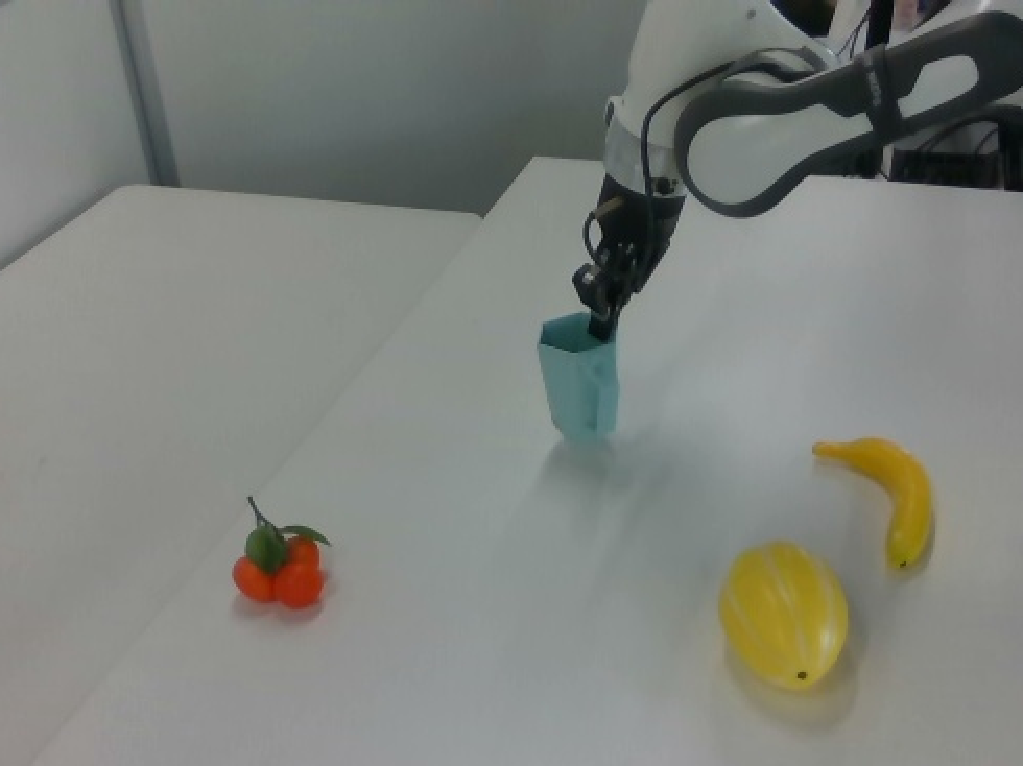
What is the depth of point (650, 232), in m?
1.120
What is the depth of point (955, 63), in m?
0.851
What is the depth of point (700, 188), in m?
0.964
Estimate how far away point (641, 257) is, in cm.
117.8
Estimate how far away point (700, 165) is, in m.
0.949
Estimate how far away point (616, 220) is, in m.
1.120
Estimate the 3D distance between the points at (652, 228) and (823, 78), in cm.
24.5
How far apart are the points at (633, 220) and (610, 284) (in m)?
0.087
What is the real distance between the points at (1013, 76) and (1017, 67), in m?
0.006
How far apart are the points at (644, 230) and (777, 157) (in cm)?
20.7
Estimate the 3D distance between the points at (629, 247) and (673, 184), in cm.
8.6
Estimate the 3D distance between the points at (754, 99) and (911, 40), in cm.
11.0
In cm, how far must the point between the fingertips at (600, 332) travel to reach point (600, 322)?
2.8
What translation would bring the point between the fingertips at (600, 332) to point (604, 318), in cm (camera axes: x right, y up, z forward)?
0.1, 1.0, -3.2
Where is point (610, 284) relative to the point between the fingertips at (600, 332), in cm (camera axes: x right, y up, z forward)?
0.3, 3.7, -5.9
